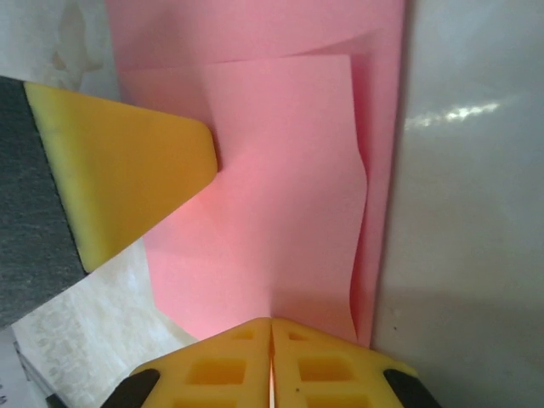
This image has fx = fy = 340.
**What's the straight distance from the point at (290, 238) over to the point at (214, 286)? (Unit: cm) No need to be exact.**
4 centimeters.

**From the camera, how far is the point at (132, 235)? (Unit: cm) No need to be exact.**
6 centimeters.

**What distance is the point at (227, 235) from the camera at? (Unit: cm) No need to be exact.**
9 centimeters.

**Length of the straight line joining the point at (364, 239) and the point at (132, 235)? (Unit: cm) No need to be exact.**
4 centimeters.

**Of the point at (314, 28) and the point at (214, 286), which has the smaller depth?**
The point at (314, 28).

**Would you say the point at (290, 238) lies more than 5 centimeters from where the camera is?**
Yes.

